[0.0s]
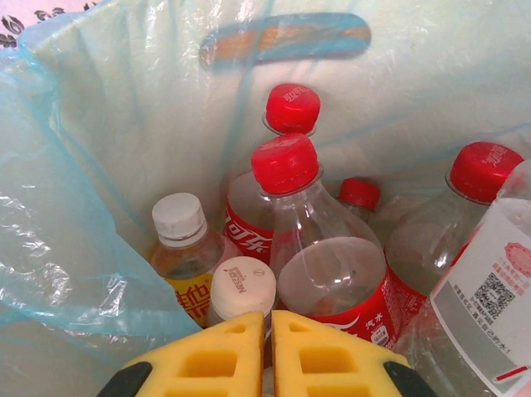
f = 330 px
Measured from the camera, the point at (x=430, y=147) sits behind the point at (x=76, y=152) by 6 cm.
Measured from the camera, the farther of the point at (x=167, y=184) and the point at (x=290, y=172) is the point at (x=167, y=184).
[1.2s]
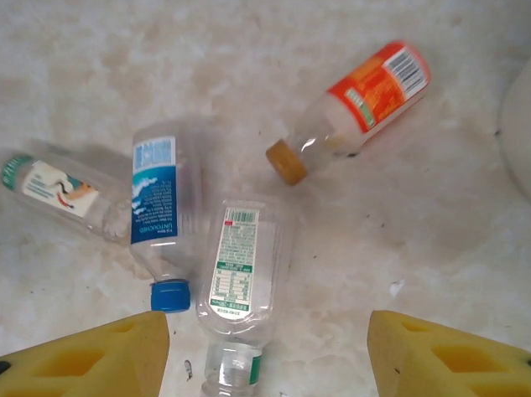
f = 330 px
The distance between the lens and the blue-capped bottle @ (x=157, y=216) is 26 cm.
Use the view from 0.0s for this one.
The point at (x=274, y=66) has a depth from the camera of 19 cm.
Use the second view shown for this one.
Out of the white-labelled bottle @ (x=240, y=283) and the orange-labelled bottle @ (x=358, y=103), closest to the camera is the white-labelled bottle.
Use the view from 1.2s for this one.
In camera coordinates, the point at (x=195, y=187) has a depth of 29 cm.
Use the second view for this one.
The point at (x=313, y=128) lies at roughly 29 cm from the camera.
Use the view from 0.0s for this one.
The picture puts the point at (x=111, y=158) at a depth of 15 cm.
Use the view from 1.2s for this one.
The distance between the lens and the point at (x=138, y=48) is 41 cm.
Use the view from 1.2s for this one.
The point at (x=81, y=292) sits 31 cm from the camera.
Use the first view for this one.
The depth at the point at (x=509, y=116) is 15 cm.
